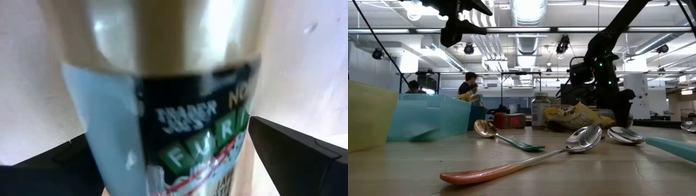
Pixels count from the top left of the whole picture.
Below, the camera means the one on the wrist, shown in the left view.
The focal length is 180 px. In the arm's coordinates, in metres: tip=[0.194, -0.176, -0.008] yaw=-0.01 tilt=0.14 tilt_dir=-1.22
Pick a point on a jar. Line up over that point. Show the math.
Jar: at (164, 103)
Spot straight below the gripper: (189, 127)
Offset right in the image: about -0.015 m
Offset up in the image: about 0.041 m
Image right, in the arm's axes = (cos(yaw), sin(yaw)) = (cos(-0.01), sin(-0.01)) = (1.000, -0.010)
Image up, in the arm's axes = (-sin(yaw), cos(yaw)) = (0.010, 1.000)
Move = offset right * image right + offset up * image up = -0.015 * (1.000, -0.010) + 0.041 * (0.010, 1.000) = (-0.015, 0.041) m
Target = tip + move = (0.194, -0.176) + (-0.015, 0.041) = (0.179, -0.135) m
Distance to move = sqrt((-0.015)^2 + 0.041^2) = 0.044 m
Lined up before the move (within 0.02 m)? 0.044 >= 0.02, so no
